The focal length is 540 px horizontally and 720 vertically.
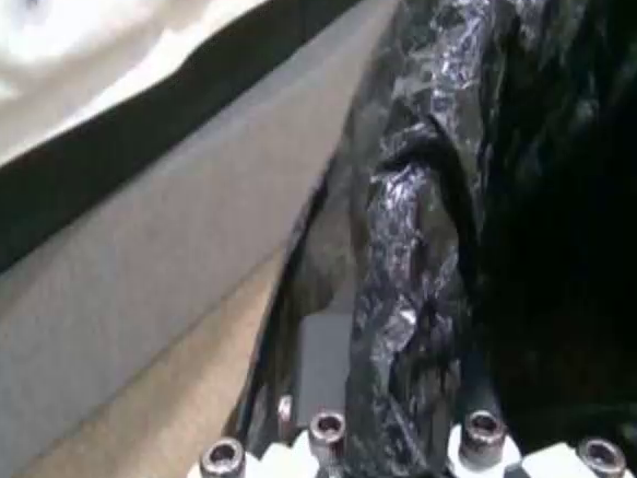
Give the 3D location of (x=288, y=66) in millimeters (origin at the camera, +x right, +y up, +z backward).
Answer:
(-37, 162, -692)

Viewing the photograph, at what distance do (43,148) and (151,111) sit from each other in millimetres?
108

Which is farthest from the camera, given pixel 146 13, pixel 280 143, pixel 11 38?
pixel 280 143

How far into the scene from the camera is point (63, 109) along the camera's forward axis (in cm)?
35.0

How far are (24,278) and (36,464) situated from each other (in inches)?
6.23

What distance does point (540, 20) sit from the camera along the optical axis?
133 millimetres

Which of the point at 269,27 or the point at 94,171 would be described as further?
the point at 269,27

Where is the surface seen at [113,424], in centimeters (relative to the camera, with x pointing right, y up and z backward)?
(-20.8, -14.1, -53.6)

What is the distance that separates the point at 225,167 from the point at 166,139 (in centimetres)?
9.7

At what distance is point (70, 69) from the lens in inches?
13.16

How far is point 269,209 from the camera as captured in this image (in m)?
0.70

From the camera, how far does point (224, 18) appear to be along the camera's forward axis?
493 mm

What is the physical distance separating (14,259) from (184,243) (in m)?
0.19

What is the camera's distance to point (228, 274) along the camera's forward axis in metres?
0.66

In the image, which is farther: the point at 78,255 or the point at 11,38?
the point at 78,255

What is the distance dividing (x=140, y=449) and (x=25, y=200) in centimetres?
22.2

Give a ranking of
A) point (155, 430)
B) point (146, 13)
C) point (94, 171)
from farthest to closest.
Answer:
point (155, 430) → point (94, 171) → point (146, 13)

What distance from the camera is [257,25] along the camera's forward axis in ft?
1.96

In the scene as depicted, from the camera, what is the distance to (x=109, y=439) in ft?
1.73

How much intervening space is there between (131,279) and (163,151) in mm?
98

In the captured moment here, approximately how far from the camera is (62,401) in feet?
1.64

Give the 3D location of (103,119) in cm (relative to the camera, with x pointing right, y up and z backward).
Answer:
(-16.9, 7.0, -43.1)

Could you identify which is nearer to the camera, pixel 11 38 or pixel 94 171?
pixel 11 38
